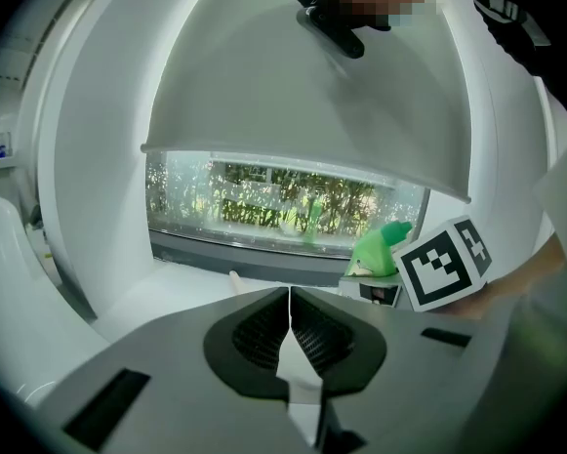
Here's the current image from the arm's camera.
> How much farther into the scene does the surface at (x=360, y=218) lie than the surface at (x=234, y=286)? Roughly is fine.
0.15m
